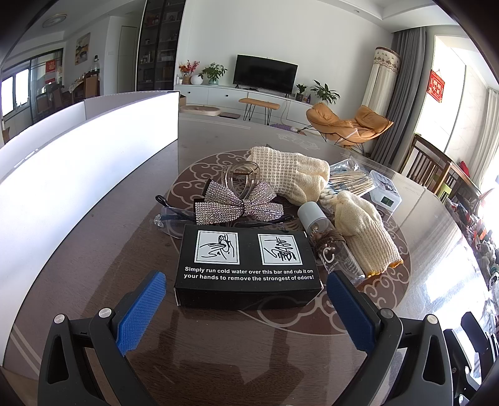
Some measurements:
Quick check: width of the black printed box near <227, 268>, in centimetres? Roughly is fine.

It's about 6 centimetres across.

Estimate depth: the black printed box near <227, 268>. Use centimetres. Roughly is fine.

The camera is 12 centimetres from the black printed box near <227, 268>.

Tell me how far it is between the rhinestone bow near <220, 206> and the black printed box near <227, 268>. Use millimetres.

I get 61 millimetres.

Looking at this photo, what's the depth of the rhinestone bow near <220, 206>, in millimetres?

It's about 166 millimetres away.

